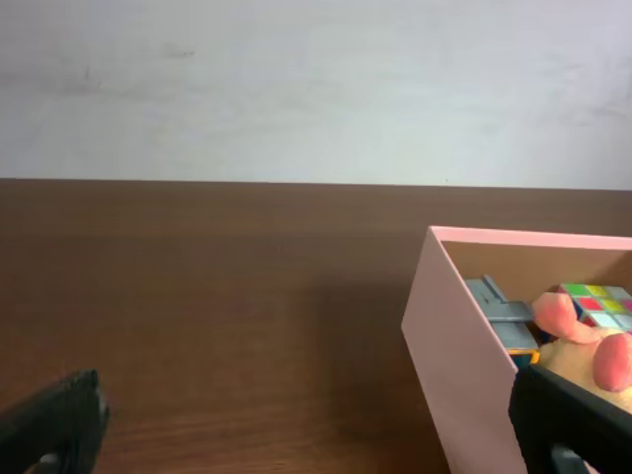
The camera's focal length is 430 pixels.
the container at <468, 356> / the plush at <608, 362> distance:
73 mm
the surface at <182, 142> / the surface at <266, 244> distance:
203 mm
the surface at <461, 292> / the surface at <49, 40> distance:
518 mm
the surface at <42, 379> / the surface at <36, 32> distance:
398 mm
